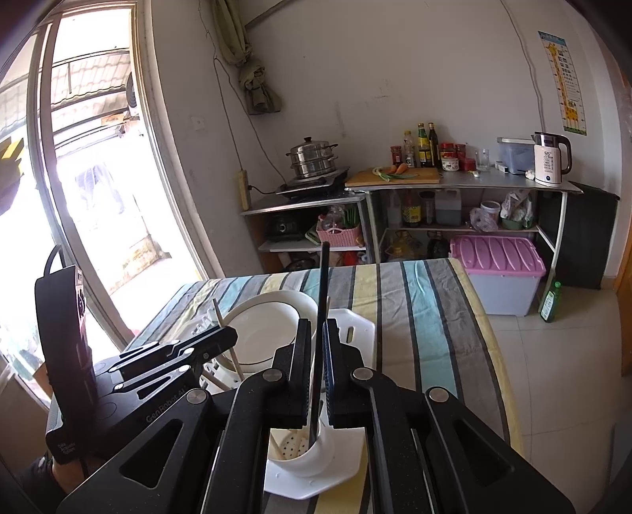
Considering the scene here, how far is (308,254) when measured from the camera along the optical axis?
158.2 cm

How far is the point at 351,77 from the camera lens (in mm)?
1148

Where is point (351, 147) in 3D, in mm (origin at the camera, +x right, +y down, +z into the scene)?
(217, -668, 1373)

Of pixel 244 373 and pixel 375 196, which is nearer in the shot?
pixel 244 373

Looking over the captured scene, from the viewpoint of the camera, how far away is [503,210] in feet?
3.359

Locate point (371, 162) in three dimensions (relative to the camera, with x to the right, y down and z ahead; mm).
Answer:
(335, -571, 1366)

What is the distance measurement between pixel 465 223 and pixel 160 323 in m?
1.444

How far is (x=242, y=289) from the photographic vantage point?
0.543 m

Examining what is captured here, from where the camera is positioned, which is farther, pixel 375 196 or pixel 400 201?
pixel 400 201

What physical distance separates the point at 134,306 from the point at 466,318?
2.944 metres

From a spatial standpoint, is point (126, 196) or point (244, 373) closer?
point (244, 373)

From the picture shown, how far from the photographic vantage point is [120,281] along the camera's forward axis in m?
2.582

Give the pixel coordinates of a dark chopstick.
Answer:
[323,284]

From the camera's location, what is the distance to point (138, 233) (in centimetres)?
273.2

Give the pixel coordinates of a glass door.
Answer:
(98, 177)

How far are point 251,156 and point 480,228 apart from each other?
139.1 centimetres

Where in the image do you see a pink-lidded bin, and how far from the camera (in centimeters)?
[498,269], 89.6 centimeters

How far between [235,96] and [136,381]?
1584 mm

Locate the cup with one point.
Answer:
[308,451]

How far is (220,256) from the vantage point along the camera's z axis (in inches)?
49.14

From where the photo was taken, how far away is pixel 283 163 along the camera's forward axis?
1.586 meters
